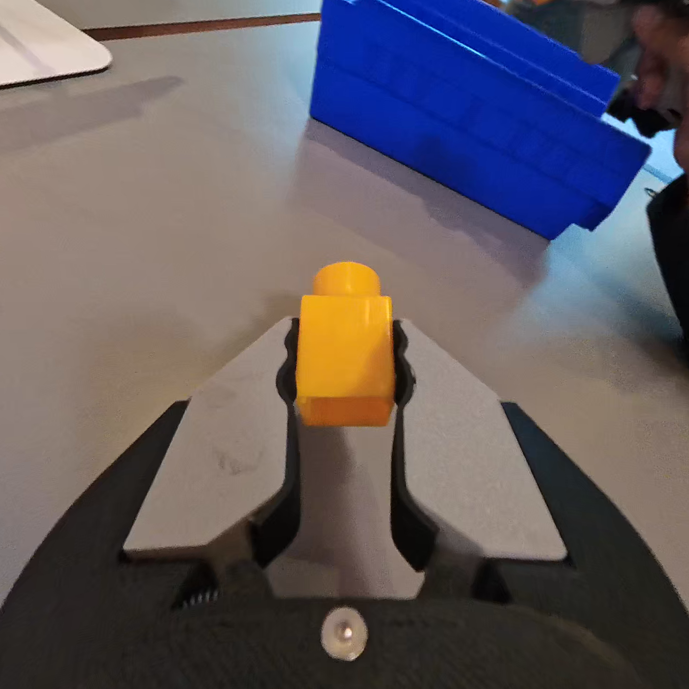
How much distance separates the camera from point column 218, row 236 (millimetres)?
251 mm
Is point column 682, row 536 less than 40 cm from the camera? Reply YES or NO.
YES
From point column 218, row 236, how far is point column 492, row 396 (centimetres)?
21.0 cm
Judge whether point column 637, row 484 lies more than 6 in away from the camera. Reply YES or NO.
YES
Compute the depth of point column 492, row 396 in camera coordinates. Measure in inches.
3.7 in
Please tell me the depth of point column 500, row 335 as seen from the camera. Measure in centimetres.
27.9 cm
